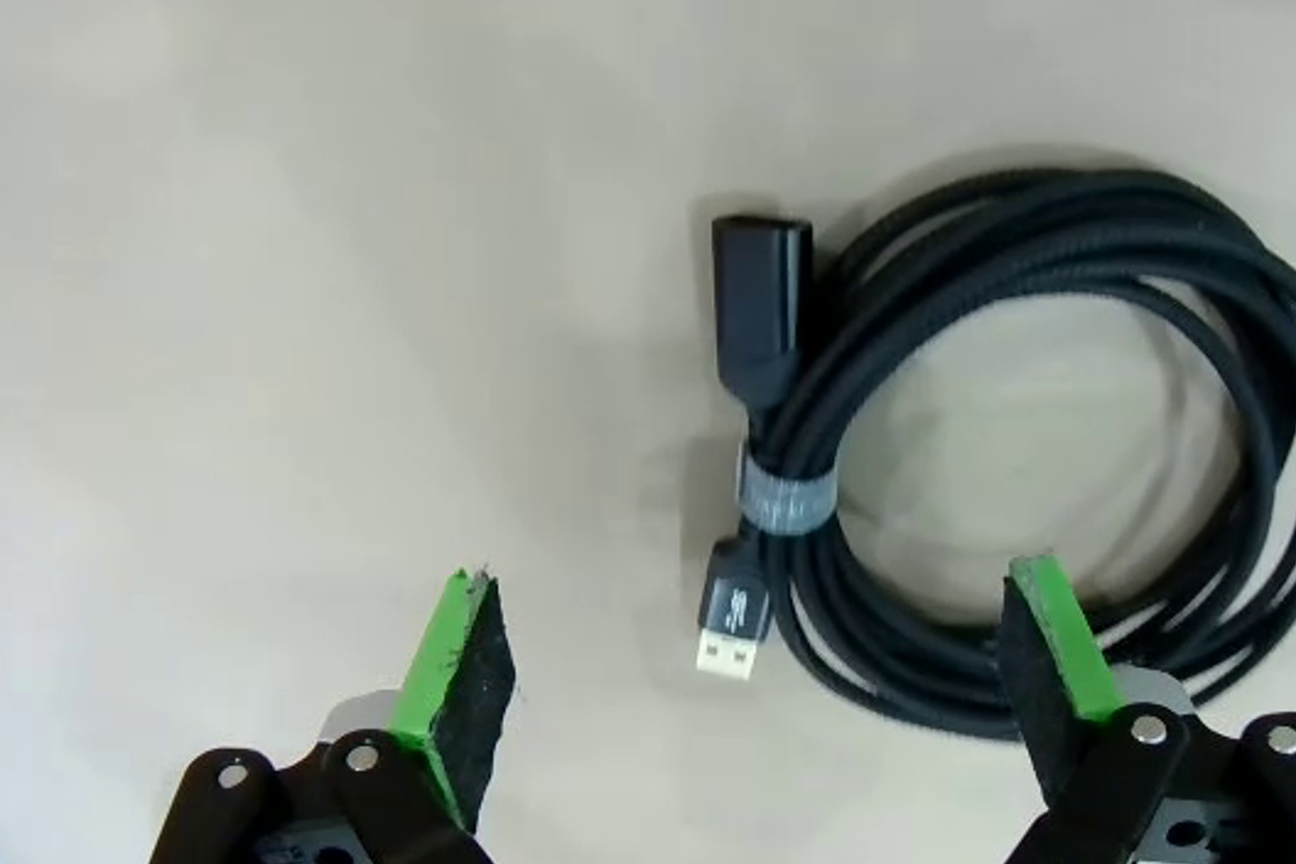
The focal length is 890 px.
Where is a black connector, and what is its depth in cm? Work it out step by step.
Position in the image: (762, 251)
Opposite edges: (762, 217), (762, 411)
Size in pixels = 411 − 217 = 194 px
True size ≈ 3.4 cm
Depth = focal length × true size / size in pixels = 890 × 3.4 / 194 = 15.6 cm
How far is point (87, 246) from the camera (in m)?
0.156
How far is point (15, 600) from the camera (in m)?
0.188
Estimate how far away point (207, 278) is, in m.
0.160
